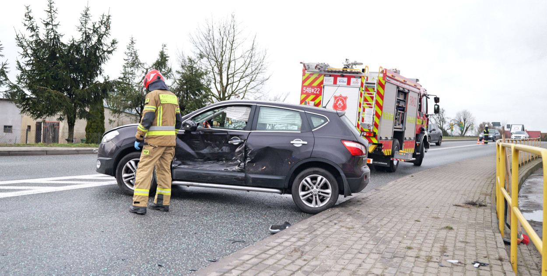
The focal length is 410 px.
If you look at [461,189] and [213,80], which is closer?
[461,189]

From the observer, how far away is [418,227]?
5012 millimetres

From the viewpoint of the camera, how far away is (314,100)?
37.1 ft

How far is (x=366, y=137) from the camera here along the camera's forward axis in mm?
10859

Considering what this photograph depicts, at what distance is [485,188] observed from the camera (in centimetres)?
891

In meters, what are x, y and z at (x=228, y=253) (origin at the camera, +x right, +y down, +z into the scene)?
(-0.44, 1.13, 4.01)

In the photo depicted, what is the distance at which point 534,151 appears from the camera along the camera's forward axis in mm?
2975

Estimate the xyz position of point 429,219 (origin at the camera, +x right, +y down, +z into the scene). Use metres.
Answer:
(2.10, 1.09, 5.53)

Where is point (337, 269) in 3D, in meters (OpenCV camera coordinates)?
(0.53, 1.09, 3.41)

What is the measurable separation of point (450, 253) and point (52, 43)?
76.7 ft

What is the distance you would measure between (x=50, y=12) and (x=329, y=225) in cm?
2285

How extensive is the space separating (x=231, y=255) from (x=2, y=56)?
79.1 feet

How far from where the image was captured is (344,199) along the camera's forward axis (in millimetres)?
7426

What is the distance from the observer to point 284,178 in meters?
5.93

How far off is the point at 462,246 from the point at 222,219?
2.84 m

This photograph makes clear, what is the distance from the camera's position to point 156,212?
551 centimetres

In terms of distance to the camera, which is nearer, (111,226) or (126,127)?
(111,226)

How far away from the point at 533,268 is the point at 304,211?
9.60 ft

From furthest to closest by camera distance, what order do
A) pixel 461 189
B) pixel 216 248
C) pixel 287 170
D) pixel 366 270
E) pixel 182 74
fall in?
1. pixel 182 74
2. pixel 461 189
3. pixel 287 170
4. pixel 216 248
5. pixel 366 270

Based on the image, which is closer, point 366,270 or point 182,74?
point 366,270

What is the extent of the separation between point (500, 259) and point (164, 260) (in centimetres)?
310

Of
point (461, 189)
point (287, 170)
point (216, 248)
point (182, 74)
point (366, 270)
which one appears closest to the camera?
point (366, 270)

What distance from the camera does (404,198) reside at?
23.8 feet
